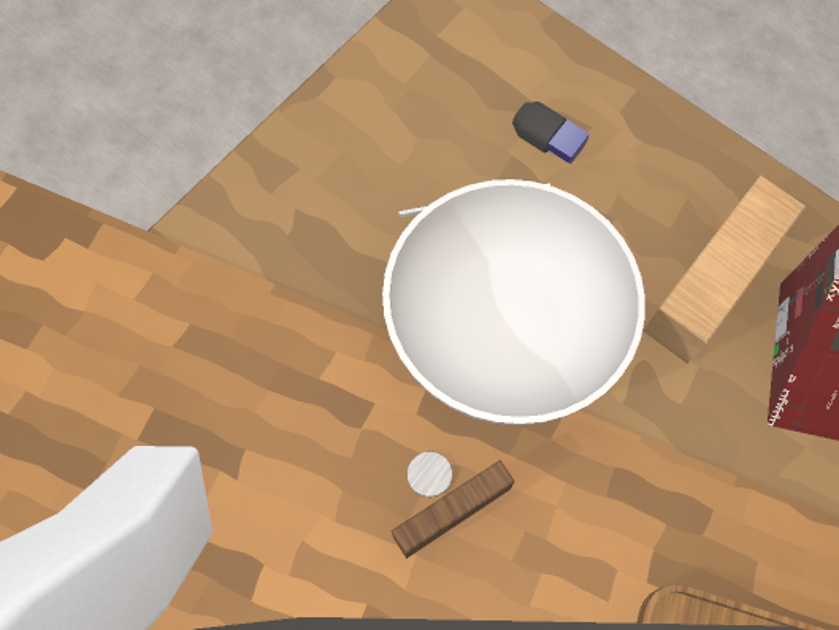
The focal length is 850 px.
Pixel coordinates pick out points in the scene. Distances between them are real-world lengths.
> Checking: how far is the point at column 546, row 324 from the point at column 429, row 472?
Around 90 millimeters.
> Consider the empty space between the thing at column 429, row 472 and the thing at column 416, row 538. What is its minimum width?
Around 4 millimeters.
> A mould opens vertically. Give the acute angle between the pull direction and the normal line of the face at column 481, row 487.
Around 0°.
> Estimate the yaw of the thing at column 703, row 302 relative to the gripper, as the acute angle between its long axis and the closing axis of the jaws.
Around 54°.
